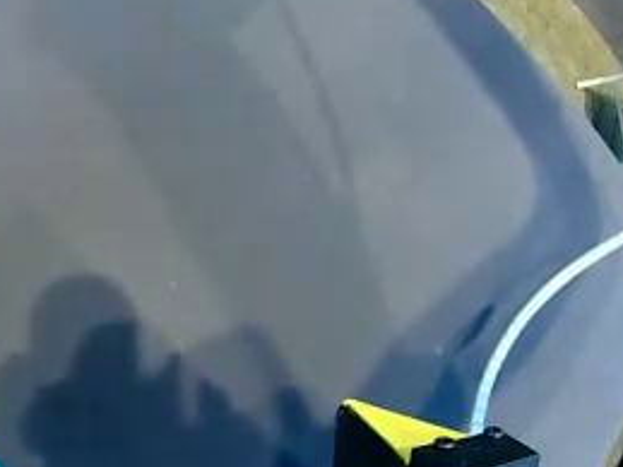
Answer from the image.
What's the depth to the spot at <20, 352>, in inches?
11.2 inches
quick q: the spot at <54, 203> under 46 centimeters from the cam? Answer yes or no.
yes
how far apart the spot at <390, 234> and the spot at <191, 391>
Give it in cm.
19.4 centimeters
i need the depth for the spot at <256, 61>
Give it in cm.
39.8 centimeters
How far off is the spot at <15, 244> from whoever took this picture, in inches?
11.8 inches
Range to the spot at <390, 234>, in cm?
40.7 centimeters
